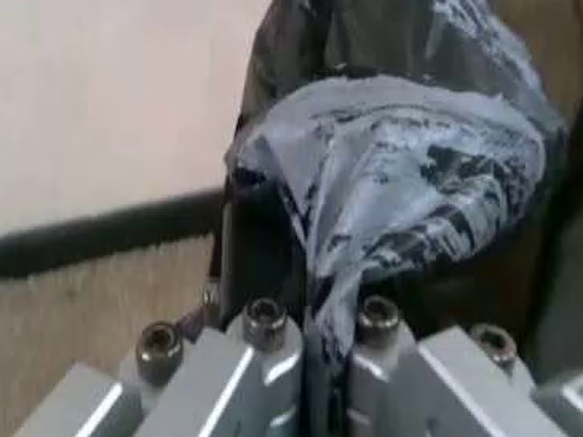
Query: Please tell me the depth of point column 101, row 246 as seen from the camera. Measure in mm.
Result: around 576 mm
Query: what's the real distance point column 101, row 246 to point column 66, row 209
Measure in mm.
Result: around 59 mm
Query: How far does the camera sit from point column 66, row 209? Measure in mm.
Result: around 530 mm
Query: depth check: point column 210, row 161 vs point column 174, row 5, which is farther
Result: point column 210, row 161
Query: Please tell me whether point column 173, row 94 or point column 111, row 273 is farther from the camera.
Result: point column 111, row 273
